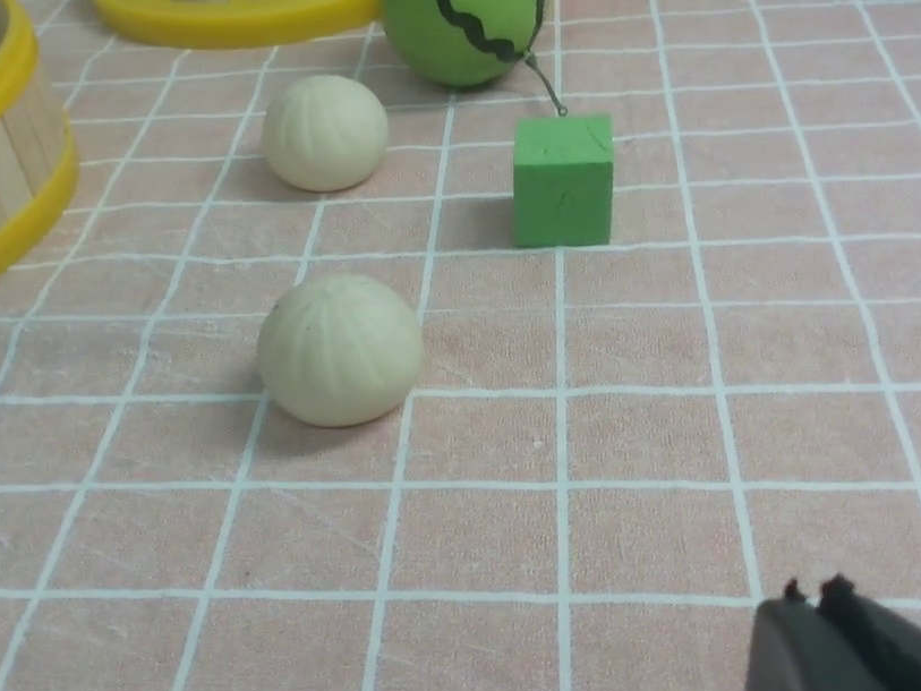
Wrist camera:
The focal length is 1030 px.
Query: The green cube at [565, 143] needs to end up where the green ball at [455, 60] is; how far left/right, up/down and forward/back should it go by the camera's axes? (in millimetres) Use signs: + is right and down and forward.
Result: -37, -62, 87
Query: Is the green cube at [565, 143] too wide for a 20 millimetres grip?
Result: Yes.
